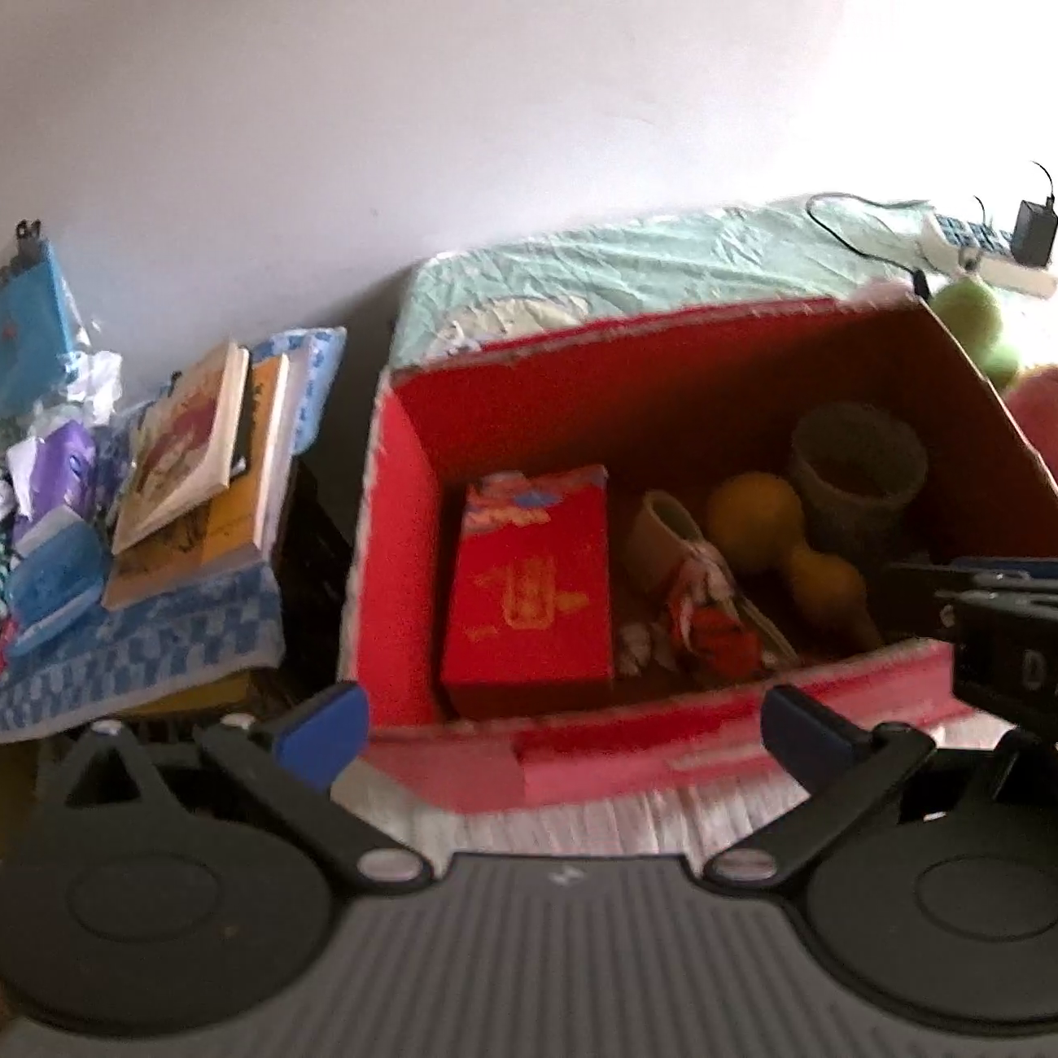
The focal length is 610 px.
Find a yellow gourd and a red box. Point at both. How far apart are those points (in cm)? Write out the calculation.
Yellow gourd: at (753, 512), depth ≈ 30.0 cm
Red box: at (526, 644), depth ≈ 27.9 cm
Difference across the image ≈ 13.0 cm
Depth difference = 30.0 - 27.9 = 2.1 cm
Distance = √(difference across the image² + depth difference²) = √(13.0² + 2.1²) = 13.2 cm
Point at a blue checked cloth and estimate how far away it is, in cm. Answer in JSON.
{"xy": [165, 644], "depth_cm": 38.5}
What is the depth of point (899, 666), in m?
0.170
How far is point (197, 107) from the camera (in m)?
0.411
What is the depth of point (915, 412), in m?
0.304
